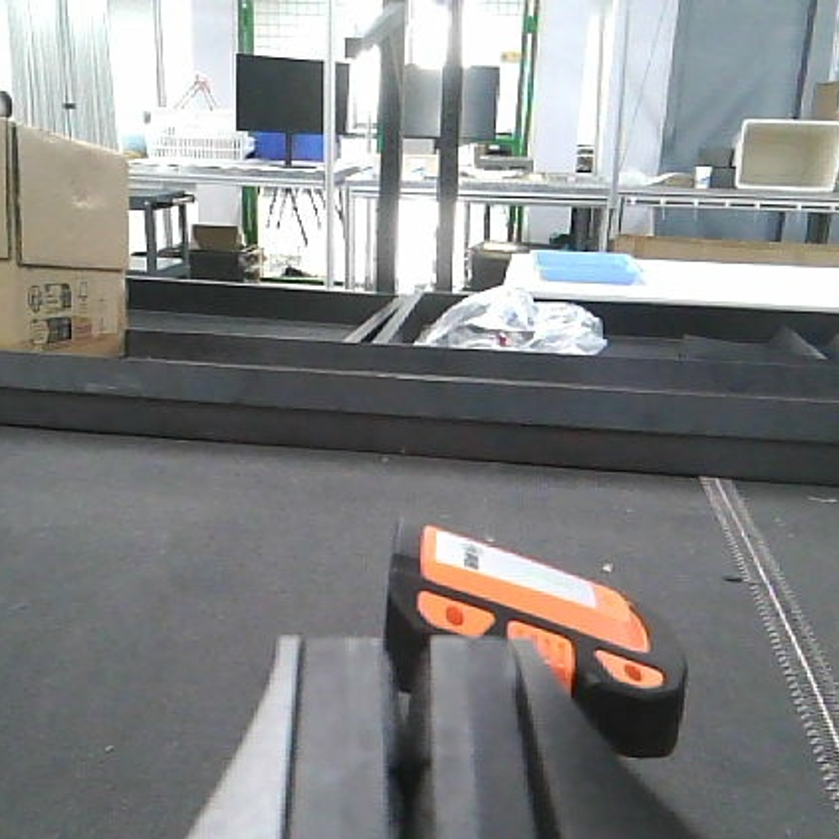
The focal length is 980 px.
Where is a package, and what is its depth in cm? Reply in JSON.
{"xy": [498, 318], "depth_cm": 168.5}
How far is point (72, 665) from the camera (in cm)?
59.5
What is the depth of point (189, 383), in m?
0.97
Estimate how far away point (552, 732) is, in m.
0.10
